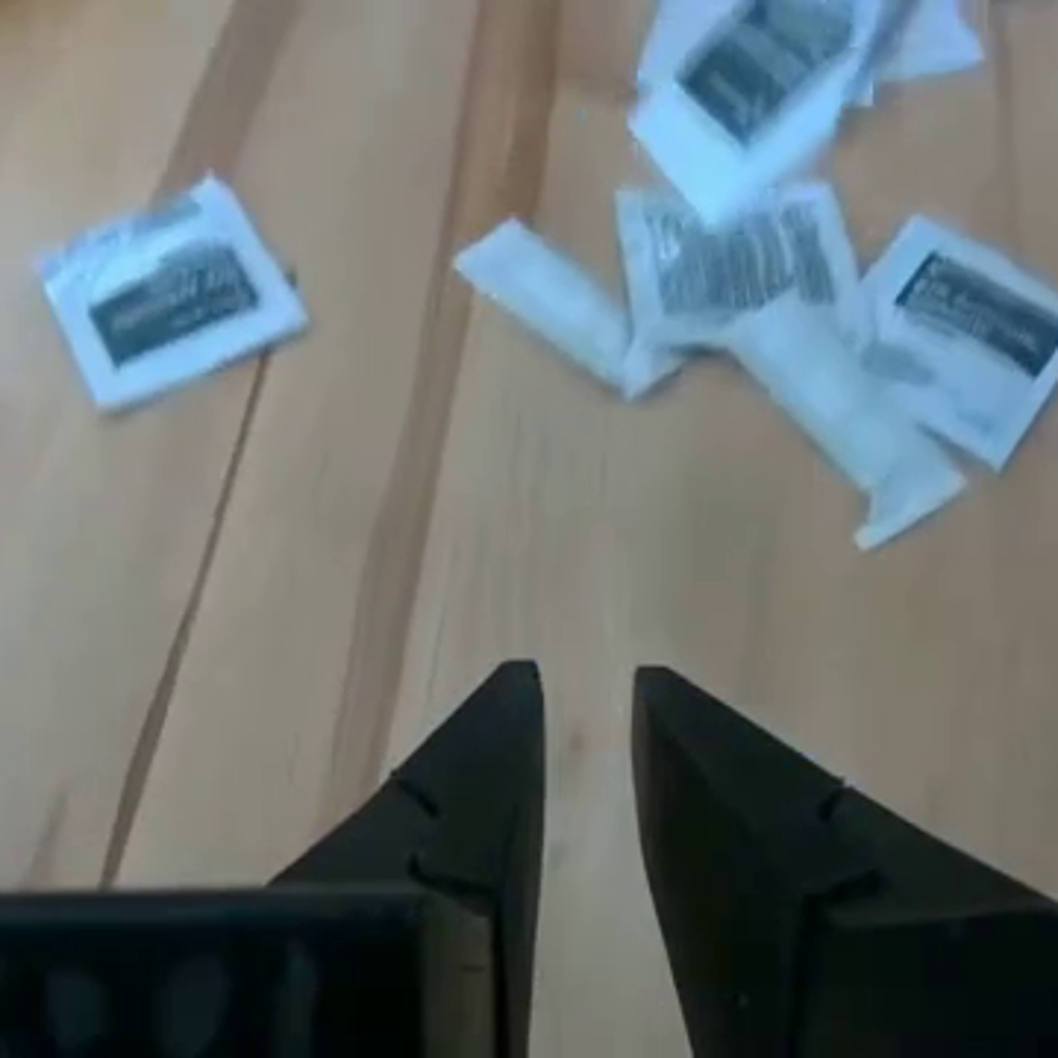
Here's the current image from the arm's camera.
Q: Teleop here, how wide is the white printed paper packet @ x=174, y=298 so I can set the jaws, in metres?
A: 0.051
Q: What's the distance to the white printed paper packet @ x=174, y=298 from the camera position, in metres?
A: 0.226
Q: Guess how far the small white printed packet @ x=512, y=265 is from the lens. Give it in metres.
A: 0.232
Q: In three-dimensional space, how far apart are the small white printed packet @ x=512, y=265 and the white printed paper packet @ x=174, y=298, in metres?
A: 0.081
